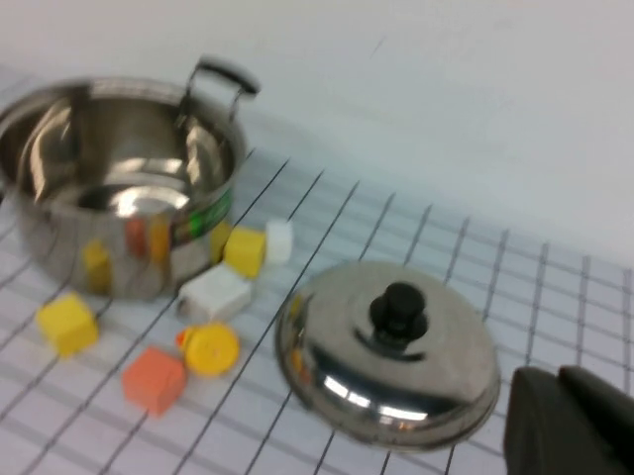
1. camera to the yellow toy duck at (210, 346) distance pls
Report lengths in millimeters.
513 millimeters
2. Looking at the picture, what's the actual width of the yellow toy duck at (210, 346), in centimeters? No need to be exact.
5 centimeters
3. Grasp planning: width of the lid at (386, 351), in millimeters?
208 millimeters
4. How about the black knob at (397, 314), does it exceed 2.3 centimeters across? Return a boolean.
True
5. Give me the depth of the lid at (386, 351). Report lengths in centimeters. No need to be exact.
52 centimeters
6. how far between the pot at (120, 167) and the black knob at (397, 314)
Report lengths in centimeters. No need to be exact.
36 centimeters
